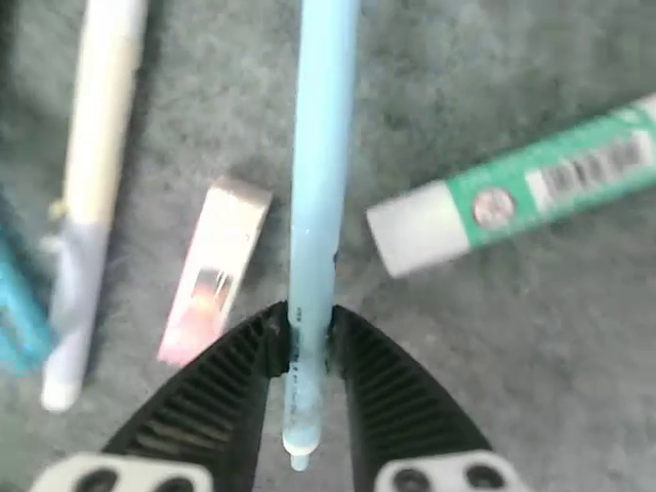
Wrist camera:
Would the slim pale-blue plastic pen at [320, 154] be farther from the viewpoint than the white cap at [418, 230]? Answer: no
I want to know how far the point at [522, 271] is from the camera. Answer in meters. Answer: about 0.143 m
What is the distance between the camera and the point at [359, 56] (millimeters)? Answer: about 119 mm
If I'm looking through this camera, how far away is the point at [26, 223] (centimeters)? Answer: about 14.4 cm
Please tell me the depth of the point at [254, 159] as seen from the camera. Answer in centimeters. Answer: about 13.2 cm
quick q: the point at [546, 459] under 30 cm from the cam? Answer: yes
